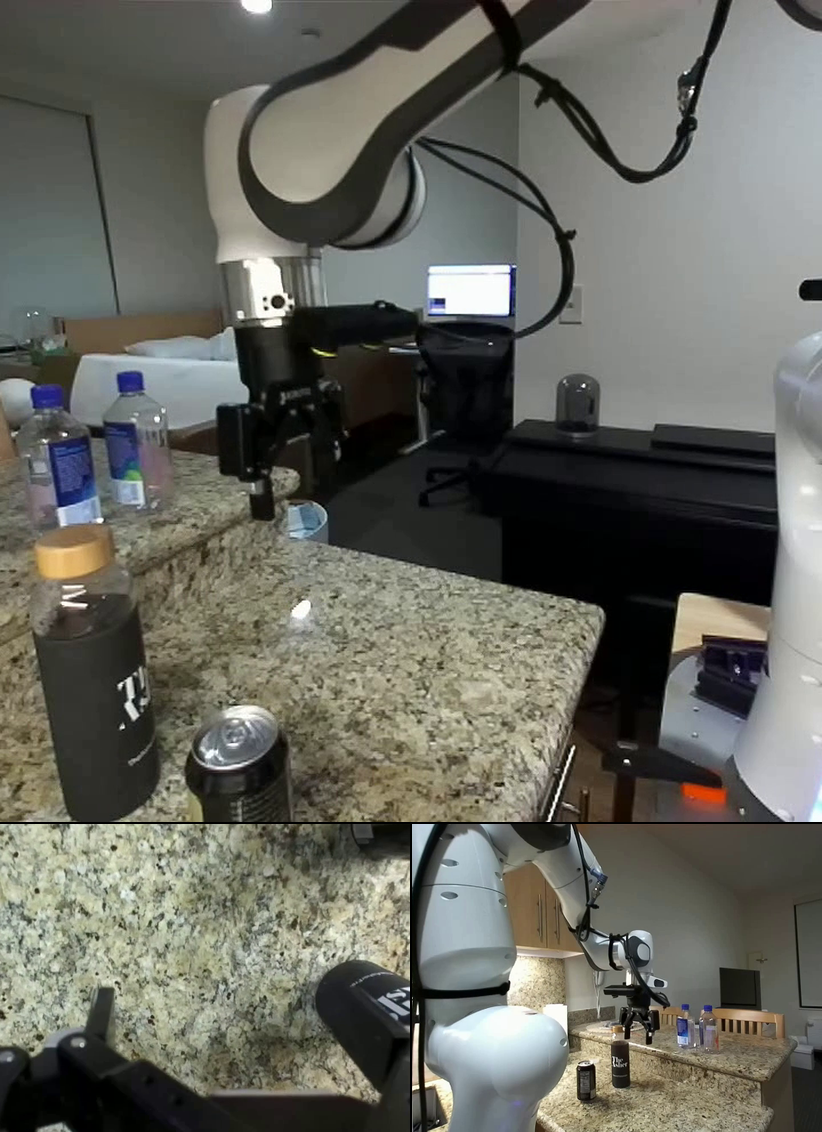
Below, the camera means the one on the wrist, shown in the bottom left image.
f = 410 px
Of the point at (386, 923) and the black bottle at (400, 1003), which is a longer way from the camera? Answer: The point at (386, 923).
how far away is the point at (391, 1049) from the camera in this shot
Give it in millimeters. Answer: 136 mm.
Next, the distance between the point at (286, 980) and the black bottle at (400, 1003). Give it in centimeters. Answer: 10.7 cm.
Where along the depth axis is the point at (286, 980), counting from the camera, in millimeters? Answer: 391 mm.
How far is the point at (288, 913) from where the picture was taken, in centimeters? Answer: 37.2 cm.
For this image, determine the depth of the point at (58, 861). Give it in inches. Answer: 12.9 in.
